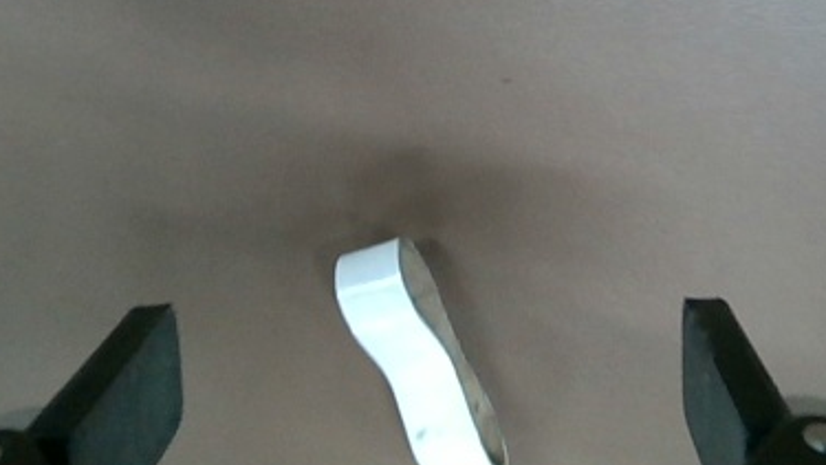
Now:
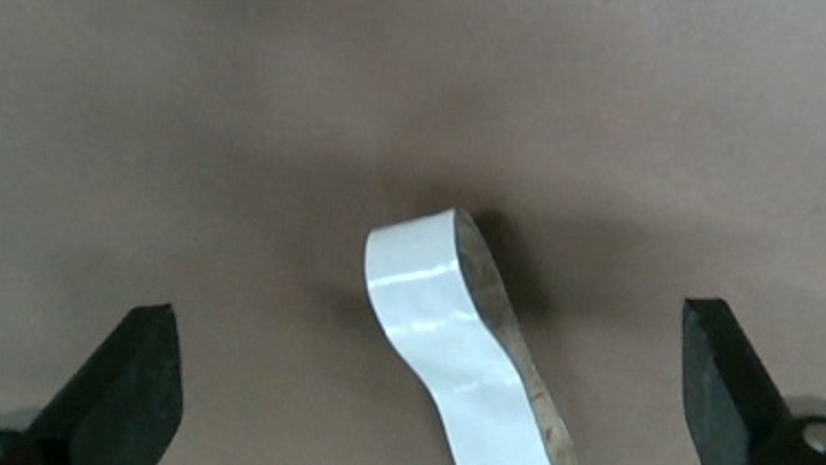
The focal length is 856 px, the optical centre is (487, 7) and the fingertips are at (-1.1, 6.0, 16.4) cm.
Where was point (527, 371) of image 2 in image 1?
[458, 358]
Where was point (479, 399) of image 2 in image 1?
[421, 378]
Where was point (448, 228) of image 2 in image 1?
[395, 253]
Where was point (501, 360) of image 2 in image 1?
[438, 349]
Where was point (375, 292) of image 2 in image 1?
[342, 299]
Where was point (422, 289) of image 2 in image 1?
[377, 297]
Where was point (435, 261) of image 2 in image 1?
[386, 276]
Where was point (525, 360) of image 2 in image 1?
[456, 350]
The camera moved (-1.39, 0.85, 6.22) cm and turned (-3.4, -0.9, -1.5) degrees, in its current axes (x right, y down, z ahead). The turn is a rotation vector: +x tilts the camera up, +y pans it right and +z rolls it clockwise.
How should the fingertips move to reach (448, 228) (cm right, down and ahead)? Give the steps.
Match in image 1: (395, 253)
Lens distortion: small
Without the rotation = (395, 253) rotated by (3.4, 0.9, 1.5) degrees = (404, 196)
Parallax in x = 404 - 448 = -44 px
Pixels from centre = 404 - 487 = -83 px
Depth = (focal length · move right - pixels from centre · move ahead) / parallax = (856 · (-1.39) - (-83) · 6.22) / (-44) = (-1189.84 - (-516.26)) / (-44) = -673.58 / (-44) = 15.3 cm
Right of the camera = (x - centre x) · depth / focal length = (448 - 487) · 15.3 / 856 = -0.7 cm
Down from the camera = (y - centre y) · depth / focal length = (228 - 7) · 15.3 / 856 = 4.0 cm
Offset = (right, down, depth) - fingertips = (-0.7, 4.0, 15.3) - (-1.1, 6.0, 16.4) = (0.4, -2.0, -1.1) cm
Between the fingers? no
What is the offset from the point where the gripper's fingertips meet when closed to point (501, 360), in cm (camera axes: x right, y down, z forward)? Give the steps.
Match in image 1: (438, 349)
Lens distortion: small
Without the rotation = (438, 349) rotated by (3.4, 0.9, 1.5) degrees = (444, 290)
Parallax in y = 290 - 360 = -70 px
Pixels from centre = 290 - 7 = 283 px
Depth = (focal length · move down - pixels from centre · move ahead) / parallax = (856 · 0.85 - 283 · 6.22) / (-70) = (727.6 - 1760.26) / (-70) = -1032.66 / (-70) = 14.8 cm
Right of the camera = (x - centre x) · depth / focal length = (501 - 487) · 14.8 / 856 = 0.2 cm
Down from the camera = (y - centre y) · depth / focal length = (360 - 7) · 14.8 / 856 = 6.1 cm
Offset = (right, down, depth) - fingertips = (0.2, 6.1, 14.8) - (-1.1, 6.0, 16.4) = (1.3, 0.1, -1.6) cm
Between the fingers? yes
